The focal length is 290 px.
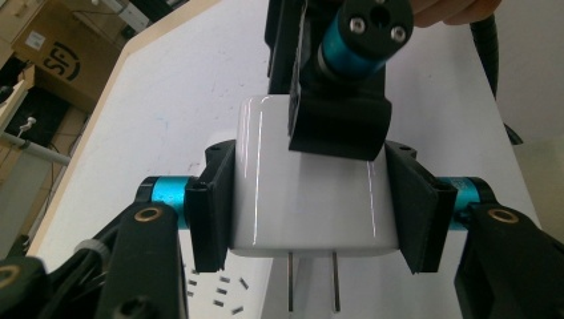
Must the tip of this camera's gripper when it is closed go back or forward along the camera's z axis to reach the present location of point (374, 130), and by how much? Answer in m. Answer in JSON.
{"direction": "back", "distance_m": 0.028}

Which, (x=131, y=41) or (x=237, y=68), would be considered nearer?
(x=237, y=68)

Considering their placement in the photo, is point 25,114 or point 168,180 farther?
point 25,114

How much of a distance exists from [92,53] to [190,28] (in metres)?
2.357

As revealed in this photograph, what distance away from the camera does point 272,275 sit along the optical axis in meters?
0.157

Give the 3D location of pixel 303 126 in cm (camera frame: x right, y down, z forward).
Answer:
(0.6, -0.9, 8.3)

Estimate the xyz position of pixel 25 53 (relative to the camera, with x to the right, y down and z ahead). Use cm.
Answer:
(-170.1, -70.2, 190.3)

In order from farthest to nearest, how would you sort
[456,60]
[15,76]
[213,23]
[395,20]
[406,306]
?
[15,76], [213,23], [456,60], [406,306], [395,20]

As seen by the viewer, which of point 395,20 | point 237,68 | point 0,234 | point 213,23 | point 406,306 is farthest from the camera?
point 0,234

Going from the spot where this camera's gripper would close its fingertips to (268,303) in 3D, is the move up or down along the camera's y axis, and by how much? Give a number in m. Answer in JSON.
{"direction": "down", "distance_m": 0.069}

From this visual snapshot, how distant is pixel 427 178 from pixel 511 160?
118 mm

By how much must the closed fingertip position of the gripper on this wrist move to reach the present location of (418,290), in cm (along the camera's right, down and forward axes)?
(5.9, 5.8, 3.0)

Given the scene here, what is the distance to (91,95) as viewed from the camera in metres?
2.226

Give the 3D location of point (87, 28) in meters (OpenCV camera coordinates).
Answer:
(-1.529, -1.028, 2.243)

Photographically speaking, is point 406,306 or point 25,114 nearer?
point 406,306

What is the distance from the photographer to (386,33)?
71 millimetres

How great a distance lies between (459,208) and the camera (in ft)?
0.226

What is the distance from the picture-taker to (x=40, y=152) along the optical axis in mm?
1553

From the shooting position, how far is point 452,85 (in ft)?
0.599

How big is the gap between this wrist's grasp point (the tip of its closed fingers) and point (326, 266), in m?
0.084

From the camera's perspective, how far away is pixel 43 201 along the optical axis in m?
2.050

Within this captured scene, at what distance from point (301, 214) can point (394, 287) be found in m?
0.107

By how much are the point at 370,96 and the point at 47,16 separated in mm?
2759

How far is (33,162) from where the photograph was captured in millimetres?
1572

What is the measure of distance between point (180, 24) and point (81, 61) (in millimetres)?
2261

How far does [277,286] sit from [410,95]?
149 millimetres

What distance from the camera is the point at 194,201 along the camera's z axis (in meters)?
0.064
